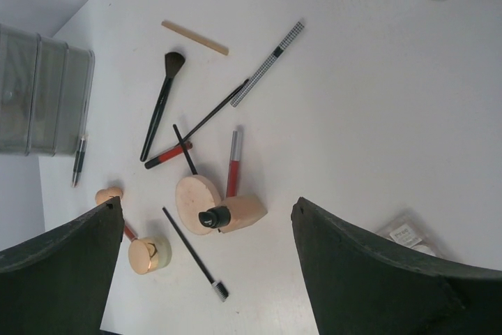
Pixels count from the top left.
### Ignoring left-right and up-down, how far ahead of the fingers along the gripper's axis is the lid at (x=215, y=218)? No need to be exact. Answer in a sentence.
The approach-axis offset between the TCP and the lid at (x=215, y=218) is 0.08 m.

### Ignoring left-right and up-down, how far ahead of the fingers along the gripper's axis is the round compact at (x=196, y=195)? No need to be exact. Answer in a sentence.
The approach-axis offset between the TCP and the round compact at (x=196, y=195) is 0.16 m.

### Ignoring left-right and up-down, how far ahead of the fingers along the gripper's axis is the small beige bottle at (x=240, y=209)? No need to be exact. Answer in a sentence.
The approach-axis offset between the TCP and the small beige bottle at (x=240, y=209) is 0.10 m.

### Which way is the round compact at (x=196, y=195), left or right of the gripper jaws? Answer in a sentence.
Aligning the TCP with the round compact at (x=196, y=195) requires a shift to the left.

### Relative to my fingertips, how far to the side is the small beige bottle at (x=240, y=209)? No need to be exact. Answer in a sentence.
The lateral shift required before the jaws line up with the small beige bottle at (x=240, y=209) is 0.04 m to the right.

